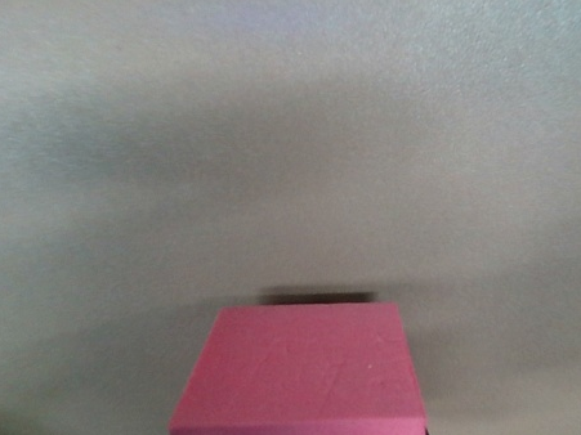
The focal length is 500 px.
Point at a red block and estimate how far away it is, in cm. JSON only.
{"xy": [299, 424], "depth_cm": 11.1}
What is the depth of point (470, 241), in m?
0.176
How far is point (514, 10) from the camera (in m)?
0.151
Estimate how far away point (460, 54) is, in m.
0.155
